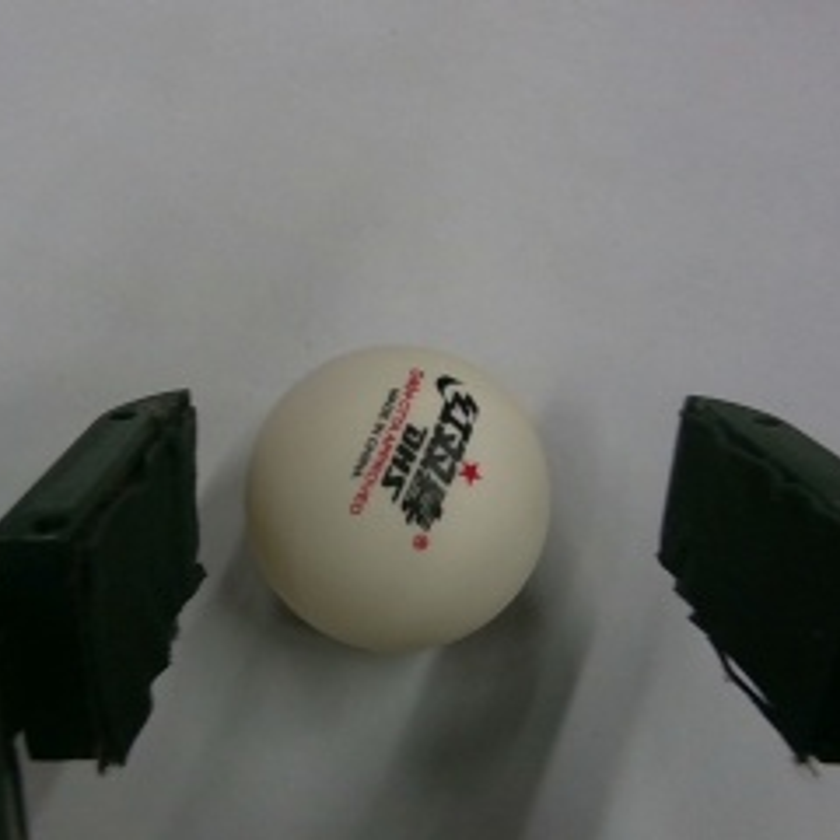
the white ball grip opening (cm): 3.5
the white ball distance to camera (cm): 8.2
